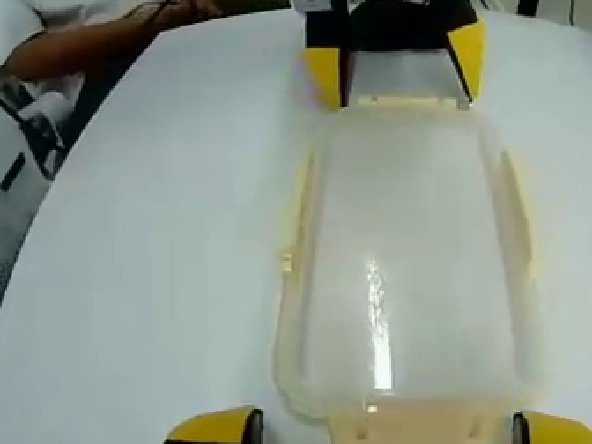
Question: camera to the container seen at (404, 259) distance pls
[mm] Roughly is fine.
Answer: It's 164mm away.

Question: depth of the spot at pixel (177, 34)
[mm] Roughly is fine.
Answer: 379mm.

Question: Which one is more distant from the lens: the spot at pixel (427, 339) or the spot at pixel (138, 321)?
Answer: The spot at pixel (138, 321) is the farther one.

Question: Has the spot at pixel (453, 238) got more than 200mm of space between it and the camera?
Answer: Nope

